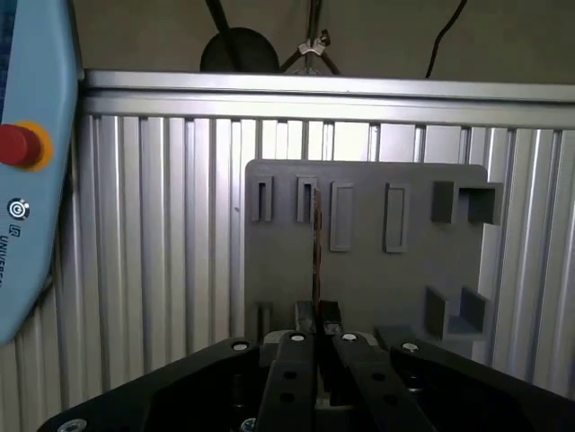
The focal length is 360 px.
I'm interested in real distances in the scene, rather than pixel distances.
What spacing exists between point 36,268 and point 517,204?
1.341 ft

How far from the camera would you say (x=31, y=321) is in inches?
12.72

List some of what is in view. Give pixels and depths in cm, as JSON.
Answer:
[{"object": "ribbed aluminium table", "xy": [163, 226], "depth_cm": 31.3}, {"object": "grey fixture plate", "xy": [377, 280], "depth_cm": 31.1}, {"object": "light-blue teach pendant", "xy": [36, 180], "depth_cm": 26.9}, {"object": "red button", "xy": [20, 147], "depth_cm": 24.8}]

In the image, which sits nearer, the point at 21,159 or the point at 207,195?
the point at 21,159

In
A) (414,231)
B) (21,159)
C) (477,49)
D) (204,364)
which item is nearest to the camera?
(204,364)

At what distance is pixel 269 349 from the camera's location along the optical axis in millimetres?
118

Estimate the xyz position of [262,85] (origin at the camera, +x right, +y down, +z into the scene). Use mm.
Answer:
(-21, -112, 298)

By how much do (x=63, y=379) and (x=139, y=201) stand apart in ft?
0.612

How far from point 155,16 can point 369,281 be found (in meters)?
1.061

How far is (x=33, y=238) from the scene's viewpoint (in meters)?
0.276

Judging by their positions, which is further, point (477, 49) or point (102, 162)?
point (477, 49)

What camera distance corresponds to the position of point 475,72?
3.397 ft

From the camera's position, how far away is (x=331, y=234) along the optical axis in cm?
29.7

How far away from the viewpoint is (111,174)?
1.009ft

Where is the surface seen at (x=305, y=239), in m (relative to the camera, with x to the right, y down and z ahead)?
(0.015, 0.017, 0.306)

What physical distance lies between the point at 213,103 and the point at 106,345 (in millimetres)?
242

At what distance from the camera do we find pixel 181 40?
102.9 centimetres

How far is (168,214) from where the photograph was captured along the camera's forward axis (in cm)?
31.2
